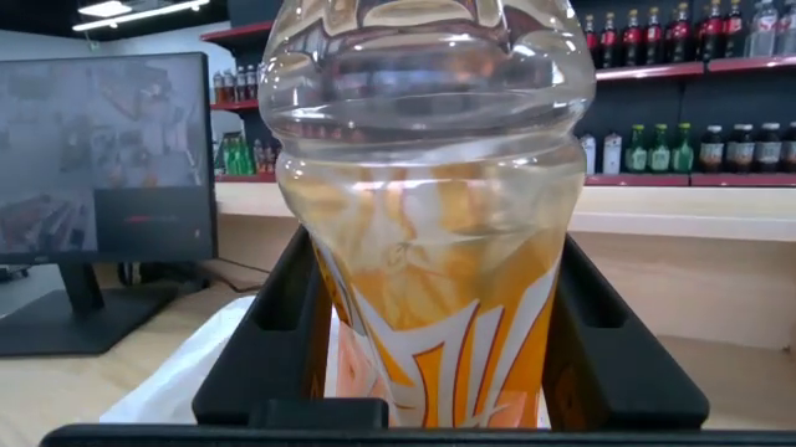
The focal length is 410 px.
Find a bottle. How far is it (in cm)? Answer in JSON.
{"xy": [659, 155], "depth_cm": 163.8}
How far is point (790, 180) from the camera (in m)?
1.470
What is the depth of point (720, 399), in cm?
38.6
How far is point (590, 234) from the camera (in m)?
0.496
